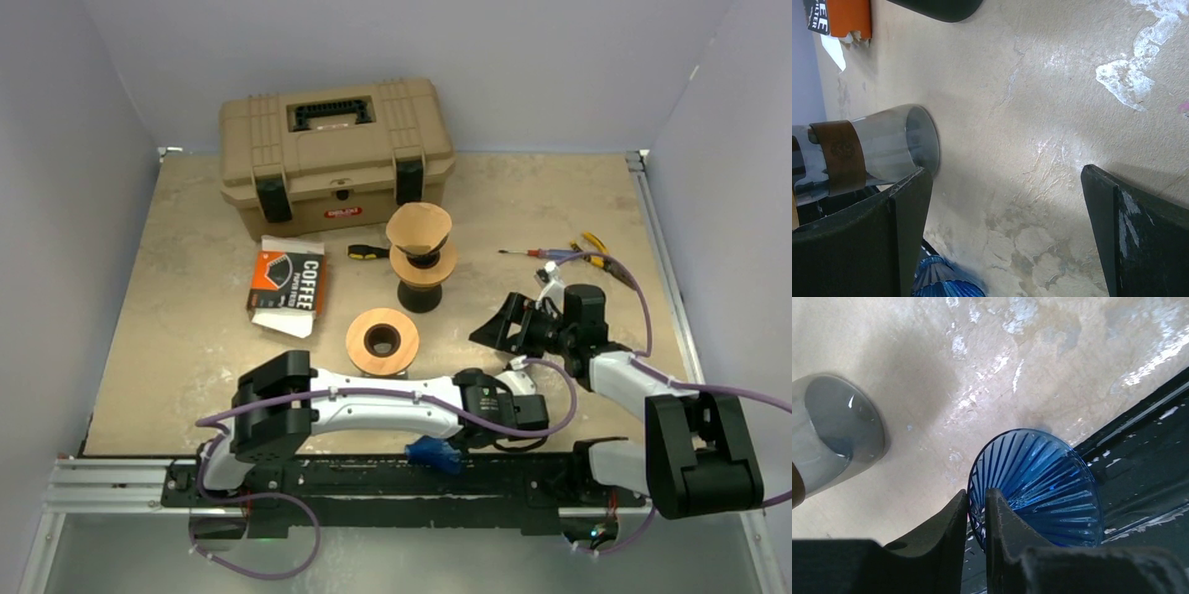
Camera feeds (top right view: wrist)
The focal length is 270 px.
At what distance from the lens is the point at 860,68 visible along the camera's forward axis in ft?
1.436

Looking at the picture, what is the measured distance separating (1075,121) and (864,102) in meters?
0.404

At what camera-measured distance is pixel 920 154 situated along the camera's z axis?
0.939ft

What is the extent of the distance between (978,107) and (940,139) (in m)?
0.078

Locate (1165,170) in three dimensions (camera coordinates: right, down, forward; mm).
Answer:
(86, 11, 126)

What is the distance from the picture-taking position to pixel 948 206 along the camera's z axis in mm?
305

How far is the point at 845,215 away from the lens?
0.095 meters

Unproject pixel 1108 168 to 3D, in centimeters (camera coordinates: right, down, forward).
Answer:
(6.7, 1.1, 14.9)

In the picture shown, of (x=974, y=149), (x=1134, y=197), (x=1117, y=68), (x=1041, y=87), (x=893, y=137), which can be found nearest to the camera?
(x=1134, y=197)

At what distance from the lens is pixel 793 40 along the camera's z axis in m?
0.647

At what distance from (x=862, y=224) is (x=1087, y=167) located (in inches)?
4.63

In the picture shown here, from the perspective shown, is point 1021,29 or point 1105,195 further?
point 1021,29

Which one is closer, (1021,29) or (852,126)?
(1021,29)

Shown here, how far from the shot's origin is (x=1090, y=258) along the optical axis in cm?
17.0

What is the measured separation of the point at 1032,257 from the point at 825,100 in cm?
68.9

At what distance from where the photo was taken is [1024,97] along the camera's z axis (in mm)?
186

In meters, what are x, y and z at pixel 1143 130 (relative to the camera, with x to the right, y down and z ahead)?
(0.077, -0.009, 0.130)

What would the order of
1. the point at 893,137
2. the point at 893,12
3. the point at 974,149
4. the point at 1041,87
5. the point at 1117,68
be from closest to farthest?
1. the point at 1117,68
2. the point at 1041,87
3. the point at 974,149
4. the point at 893,137
5. the point at 893,12

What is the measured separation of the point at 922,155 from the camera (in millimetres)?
287

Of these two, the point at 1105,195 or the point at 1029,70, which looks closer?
the point at 1105,195

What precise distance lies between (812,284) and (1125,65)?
148 mm

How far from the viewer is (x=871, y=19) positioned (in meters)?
0.367
